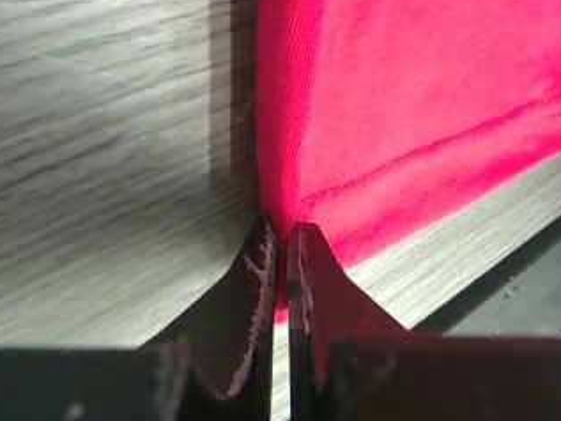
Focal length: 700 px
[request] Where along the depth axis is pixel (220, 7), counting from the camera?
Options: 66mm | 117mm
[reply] 117mm
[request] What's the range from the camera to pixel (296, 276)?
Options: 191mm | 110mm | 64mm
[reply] 110mm
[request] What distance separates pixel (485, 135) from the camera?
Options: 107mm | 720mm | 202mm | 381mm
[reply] 202mm
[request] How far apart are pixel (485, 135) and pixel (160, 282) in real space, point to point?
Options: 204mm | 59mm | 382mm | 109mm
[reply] 109mm
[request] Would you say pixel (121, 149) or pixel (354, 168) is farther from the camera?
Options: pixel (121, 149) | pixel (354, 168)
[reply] pixel (354, 168)
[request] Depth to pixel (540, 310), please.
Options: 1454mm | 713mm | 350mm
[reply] 350mm
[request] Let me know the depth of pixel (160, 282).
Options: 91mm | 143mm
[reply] 143mm
